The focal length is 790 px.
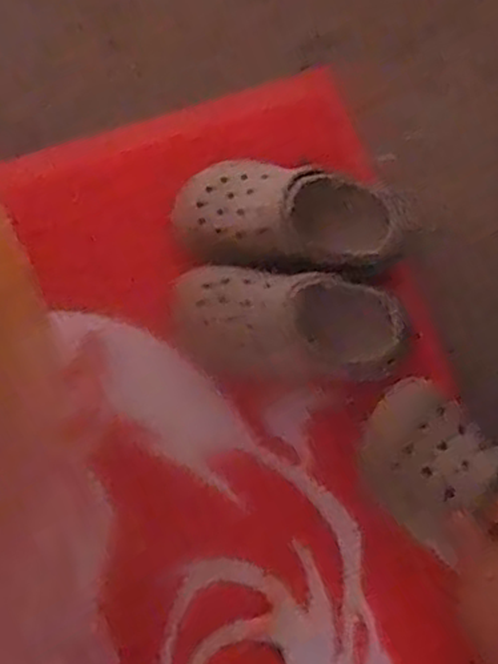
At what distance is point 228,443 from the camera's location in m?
0.64

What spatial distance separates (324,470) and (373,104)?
323 mm

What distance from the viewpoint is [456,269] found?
667 millimetres

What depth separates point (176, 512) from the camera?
0.63 metres

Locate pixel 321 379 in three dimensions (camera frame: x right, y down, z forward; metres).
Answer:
(0.057, 0.036, 0.619)

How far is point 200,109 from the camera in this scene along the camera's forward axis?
2.262 ft

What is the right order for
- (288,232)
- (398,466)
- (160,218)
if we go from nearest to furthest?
(398,466), (288,232), (160,218)

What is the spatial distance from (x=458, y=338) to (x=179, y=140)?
11.61 inches

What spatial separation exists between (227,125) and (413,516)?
36.3cm

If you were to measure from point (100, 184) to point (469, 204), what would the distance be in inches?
12.55

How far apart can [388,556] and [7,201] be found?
0.42 metres

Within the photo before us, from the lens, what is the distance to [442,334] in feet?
2.17

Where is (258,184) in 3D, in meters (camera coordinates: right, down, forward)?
(0.008, -0.118, 0.623)

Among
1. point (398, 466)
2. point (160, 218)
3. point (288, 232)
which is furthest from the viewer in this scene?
point (160, 218)

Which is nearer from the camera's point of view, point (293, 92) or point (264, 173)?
point (264, 173)

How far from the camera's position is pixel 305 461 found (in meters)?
0.63

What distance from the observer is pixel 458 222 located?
670mm

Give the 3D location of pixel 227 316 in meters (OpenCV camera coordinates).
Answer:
(-0.016, -0.013, 0.604)

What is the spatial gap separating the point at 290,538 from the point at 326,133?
1.121 ft

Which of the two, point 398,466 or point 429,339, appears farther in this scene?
point 429,339

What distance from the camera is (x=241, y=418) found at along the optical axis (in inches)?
24.72

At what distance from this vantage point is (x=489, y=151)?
68.4cm
